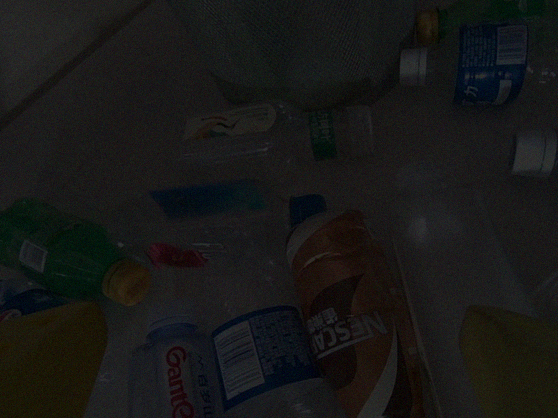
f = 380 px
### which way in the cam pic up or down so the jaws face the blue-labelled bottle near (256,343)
down

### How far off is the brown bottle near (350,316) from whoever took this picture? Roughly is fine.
191 mm

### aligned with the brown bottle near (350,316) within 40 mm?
no

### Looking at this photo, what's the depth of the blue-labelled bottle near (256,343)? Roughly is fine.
198 mm

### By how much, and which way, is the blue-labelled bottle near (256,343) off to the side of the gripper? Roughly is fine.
left 13 mm

